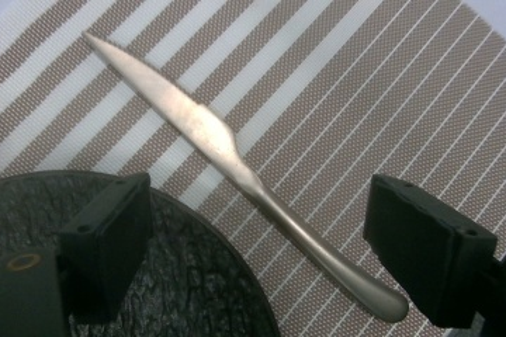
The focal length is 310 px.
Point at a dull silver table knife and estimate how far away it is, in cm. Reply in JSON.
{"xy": [242, 174], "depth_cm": 16.8}
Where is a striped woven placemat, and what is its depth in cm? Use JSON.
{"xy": [384, 91], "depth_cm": 18.0}
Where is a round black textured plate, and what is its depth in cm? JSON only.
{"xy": [184, 270], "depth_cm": 14.8}
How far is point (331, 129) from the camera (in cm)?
17.6
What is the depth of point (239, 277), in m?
0.14
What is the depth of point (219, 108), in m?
0.17
